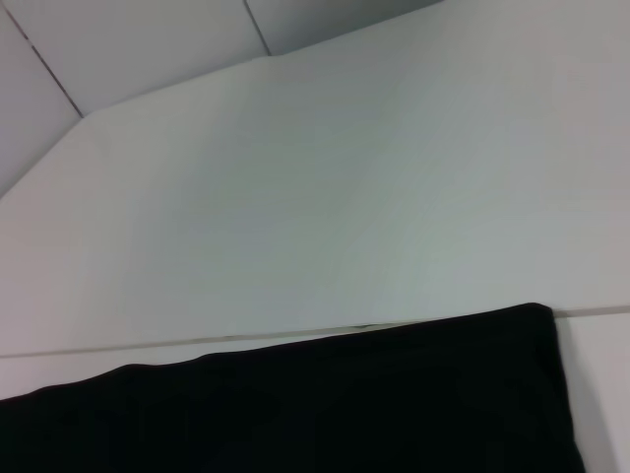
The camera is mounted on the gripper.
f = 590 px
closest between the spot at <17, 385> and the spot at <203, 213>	spot at <17, 385>
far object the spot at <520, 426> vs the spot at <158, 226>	spot at <158, 226>
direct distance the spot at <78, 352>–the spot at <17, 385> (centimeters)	6.1
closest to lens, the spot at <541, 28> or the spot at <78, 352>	spot at <78, 352>
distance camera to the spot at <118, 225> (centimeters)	71.4
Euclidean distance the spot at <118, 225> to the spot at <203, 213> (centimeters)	13.2
